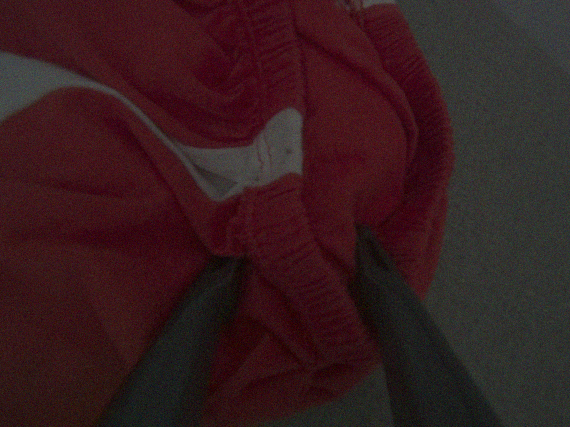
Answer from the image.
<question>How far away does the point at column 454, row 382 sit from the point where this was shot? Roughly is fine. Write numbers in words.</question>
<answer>Fifty-five millimetres.</answer>
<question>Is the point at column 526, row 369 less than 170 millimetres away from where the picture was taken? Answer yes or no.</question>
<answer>Yes.</answer>
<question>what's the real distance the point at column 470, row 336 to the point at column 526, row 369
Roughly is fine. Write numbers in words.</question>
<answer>Thirty-two millimetres.</answer>
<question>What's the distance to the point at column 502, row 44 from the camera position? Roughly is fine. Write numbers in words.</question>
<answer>One hundred fifty-eight millimetres.</answer>
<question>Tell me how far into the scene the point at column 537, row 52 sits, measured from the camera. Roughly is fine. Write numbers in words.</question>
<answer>One hundred sixty-nine millimetres.</answer>
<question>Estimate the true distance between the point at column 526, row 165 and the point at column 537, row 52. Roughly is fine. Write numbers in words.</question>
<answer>Ninety-five millimetres.</answer>
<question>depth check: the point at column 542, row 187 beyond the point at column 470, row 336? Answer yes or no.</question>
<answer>Yes.</answer>
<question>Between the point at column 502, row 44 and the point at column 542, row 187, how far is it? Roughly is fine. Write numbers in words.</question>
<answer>Eighty-nine millimetres.</answer>
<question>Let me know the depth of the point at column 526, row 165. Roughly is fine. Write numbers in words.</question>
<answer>One hundred thirty-two millimetres.</answer>
